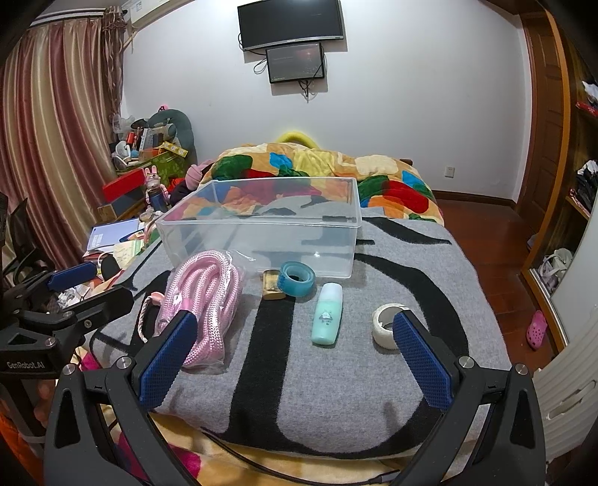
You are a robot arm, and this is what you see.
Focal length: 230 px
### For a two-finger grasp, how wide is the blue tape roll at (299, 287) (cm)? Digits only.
3.7

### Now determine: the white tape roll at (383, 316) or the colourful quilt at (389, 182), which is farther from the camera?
colourful quilt

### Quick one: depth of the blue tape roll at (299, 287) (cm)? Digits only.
23.4

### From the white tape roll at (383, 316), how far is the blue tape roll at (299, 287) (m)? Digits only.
0.088

